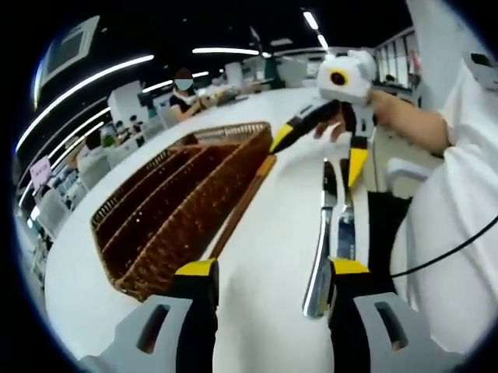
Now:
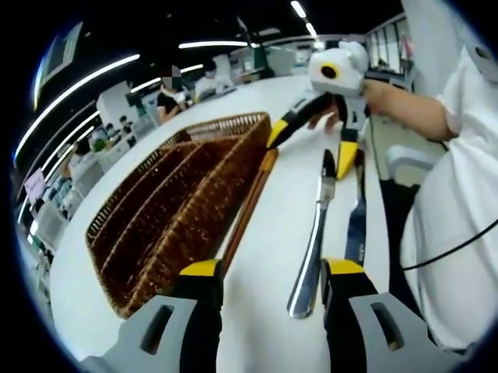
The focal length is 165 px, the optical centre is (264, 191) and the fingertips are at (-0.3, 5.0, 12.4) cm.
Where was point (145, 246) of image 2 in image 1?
[147, 234]
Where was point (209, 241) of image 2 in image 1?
[204, 232]
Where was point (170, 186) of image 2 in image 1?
[174, 182]
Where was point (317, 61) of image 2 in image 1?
[326, 68]
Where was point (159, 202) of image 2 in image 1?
[164, 196]
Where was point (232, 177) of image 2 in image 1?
[230, 178]
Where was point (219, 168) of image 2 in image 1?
[218, 168]
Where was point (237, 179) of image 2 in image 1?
[235, 180]
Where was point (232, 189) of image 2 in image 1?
[229, 189]
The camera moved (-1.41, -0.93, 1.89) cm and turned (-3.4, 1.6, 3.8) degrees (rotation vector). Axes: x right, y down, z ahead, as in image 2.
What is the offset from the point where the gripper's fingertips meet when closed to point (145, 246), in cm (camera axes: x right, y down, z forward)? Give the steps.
Match in image 1: (147, 234)
Lens distortion: noticeable, but triangulation still works here
With the camera's turn undone = (147, 234) rotated by (3.4, -1.6, -3.8) degrees = (145, 232)
Shift in y = 232 - 246 = -14 px
Pixels from centre = 232 - 191 = 41 px
Depth = (focal length * move down - pixels from centre * move ahead) / shift = (165 * (-0.93) - 41 * 1.89) / (-14) = (-153.45 - 77.49) / (-14) = -230.94 / (-14) = 16.5 cm
Right of the camera: about -15.5 cm
Down from the camera: about 7.2 cm
From the fingertips = (right, down, depth) - fingertips = (-15.5, 7.2, 16.5) - (-0.3, 5.0, 12.4) = (-15.2, 2.2, 4.1) cm
Between the fingers? no
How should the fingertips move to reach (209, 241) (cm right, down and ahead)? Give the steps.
Match in image 1: (204, 232)
Lens distortion: small
With the camera's turn undone = (204, 232) rotated by (3.4, -1.6, -3.8) degrees = (202, 226)
Shift in y = 226 - 241 = -15 px
Pixels from centre = 226 - 191 = 35 px
Depth = (focal length * move down - pixels from centre * move ahead) / shift = (165 * (-0.93) - 35 * 1.89) / (-15) = (-153.45 - 66.15) / (-15) = -219.6 / (-15) = 14.6 cm
Right of the camera: about -5.2 cm
Down from the camera: about 4.7 cm
From the fingertips = (right, down, depth) - fingertips = (-5.2, 4.7, 14.6) - (-0.3, 5.0, 12.4) = (-4.9, -0.3, 2.2) cm
Between the fingers? no
